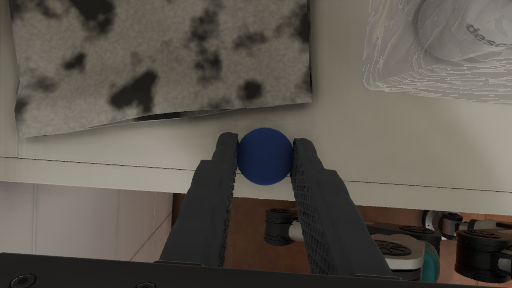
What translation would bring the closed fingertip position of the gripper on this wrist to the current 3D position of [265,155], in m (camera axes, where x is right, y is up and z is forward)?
(0.000, -0.001, -0.012)

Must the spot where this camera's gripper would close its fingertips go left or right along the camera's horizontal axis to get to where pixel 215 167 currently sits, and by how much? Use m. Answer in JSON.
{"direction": "left", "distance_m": 0.023}

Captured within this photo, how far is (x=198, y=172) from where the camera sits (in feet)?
0.480

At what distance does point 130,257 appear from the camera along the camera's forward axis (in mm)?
593

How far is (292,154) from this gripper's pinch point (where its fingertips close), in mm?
20

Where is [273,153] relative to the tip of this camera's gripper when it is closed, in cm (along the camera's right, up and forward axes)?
(0.5, 0.1, -1.2)

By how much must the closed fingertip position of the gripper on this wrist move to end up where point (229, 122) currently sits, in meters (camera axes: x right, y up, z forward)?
(-0.025, 0.022, 0.042)

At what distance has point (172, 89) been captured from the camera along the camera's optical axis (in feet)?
0.744

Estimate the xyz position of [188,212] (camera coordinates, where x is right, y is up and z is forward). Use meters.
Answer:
(-0.023, -0.023, 0.116)

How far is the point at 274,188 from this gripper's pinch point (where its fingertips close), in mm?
54

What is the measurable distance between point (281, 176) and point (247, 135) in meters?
0.031

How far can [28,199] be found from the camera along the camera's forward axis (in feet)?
0.991

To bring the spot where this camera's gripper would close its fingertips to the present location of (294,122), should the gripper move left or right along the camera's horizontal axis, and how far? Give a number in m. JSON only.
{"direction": "right", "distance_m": 0.023}

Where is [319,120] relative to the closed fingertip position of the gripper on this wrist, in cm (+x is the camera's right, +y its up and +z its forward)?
(4.2, 2.3, 4.3)

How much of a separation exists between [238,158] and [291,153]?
3.1cm

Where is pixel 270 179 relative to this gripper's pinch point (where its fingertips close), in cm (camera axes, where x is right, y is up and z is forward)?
(0.3, -1.5, -1.1)

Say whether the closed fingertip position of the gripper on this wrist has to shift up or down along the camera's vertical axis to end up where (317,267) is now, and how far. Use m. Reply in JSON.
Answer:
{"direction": "down", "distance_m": 0.037}

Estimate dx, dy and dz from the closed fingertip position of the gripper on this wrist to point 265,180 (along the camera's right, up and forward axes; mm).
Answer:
(0, -15, -11)

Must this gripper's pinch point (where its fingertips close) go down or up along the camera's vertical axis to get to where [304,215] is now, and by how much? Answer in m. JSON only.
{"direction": "down", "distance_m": 0.025}

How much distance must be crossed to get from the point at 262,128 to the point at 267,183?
0.105 ft
